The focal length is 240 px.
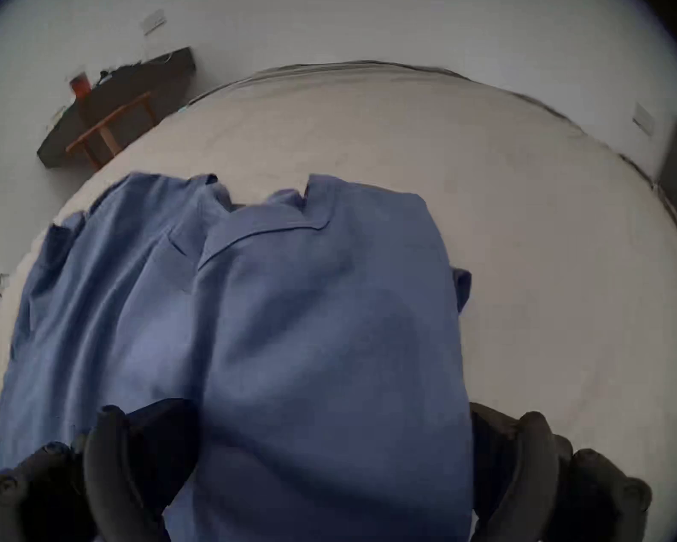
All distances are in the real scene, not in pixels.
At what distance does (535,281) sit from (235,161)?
24.9 centimetres

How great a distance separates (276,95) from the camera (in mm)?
361

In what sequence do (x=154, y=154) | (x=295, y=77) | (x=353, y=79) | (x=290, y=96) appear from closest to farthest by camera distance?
1. (x=154, y=154)
2. (x=290, y=96)
3. (x=353, y=79)
4. (x=295, y=77)

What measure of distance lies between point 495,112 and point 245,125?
0.399 metres

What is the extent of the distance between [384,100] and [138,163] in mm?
384

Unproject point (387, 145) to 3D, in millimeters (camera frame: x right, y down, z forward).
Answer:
(45, -112, 197)

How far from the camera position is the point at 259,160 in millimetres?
195

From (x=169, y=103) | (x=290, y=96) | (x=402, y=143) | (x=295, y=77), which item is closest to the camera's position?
(x=402, y=143)

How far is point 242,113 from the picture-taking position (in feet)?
1.008

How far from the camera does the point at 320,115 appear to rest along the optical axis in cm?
25.7

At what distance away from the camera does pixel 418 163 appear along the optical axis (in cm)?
17.8

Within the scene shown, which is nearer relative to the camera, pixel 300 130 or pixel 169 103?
pixel 300 130

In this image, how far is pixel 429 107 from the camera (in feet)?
0.911

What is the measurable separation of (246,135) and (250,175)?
102 millimetres

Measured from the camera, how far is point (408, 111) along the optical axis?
262 mm

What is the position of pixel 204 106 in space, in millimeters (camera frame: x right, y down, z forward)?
(-297, -390, 422)

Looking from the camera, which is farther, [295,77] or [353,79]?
[295,77]

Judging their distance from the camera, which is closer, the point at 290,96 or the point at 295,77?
the point at 290,96

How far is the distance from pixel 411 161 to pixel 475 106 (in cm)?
29.5

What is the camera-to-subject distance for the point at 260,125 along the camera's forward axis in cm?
25.6

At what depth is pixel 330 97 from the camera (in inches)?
12.38

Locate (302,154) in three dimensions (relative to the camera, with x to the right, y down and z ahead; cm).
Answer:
(-2.9, -10.1, 19.3)

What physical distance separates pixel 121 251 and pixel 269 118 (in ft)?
0.821
